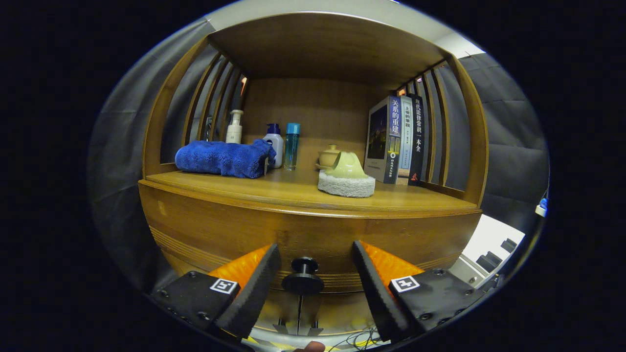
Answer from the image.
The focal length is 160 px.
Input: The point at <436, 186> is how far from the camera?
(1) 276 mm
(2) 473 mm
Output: 1
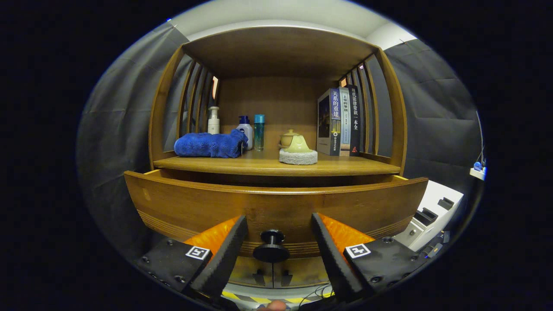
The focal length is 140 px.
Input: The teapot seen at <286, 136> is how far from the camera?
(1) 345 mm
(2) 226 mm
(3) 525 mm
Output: 3
